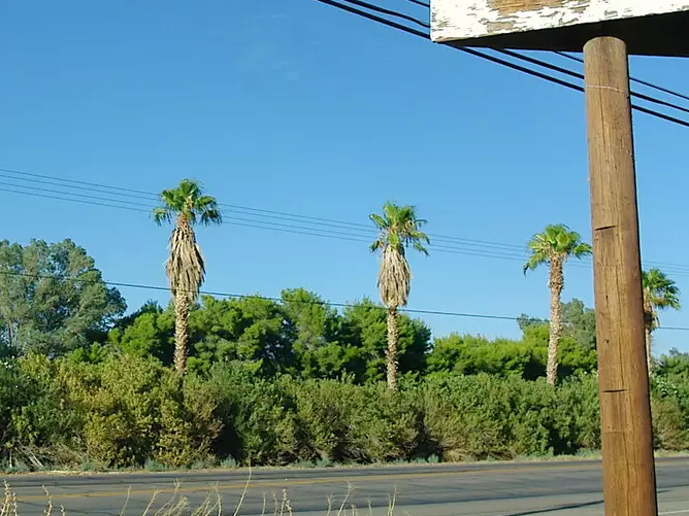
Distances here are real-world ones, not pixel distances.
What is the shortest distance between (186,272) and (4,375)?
49.8 feet

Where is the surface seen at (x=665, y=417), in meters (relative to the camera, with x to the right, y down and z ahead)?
(14.63, 7.41, 56.65)

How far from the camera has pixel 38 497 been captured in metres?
19.0

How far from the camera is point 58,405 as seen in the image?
31.5 metres

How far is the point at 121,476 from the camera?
28.0 metres

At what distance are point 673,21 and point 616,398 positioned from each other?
1.50 meters

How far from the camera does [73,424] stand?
103 feet

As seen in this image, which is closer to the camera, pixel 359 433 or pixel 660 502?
pixel 660 502

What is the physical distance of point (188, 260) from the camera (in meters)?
45.7

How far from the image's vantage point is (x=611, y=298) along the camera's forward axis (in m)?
4.60

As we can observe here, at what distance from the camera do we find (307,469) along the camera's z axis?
34.4 m

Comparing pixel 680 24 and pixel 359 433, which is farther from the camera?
pixel 359 433

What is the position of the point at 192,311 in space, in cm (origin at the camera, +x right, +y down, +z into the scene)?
(-996, 354, 7509)

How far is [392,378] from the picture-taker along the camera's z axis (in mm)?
52652

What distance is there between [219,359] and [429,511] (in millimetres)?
51123

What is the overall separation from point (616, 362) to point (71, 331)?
7521 centimetres

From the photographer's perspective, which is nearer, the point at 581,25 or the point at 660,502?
the point at 581,25

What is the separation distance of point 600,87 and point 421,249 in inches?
1985

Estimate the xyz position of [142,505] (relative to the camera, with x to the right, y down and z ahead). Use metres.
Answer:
(-3.19, 3.93, 18.06)

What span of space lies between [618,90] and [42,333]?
75408 millimetres

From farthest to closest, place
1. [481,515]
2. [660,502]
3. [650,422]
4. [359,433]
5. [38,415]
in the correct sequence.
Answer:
[359,433], [38,415], [660,502], [481,515], [650,422]

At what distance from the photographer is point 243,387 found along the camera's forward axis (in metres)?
36.7

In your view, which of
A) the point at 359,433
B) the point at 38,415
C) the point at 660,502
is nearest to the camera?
the point at 660,502
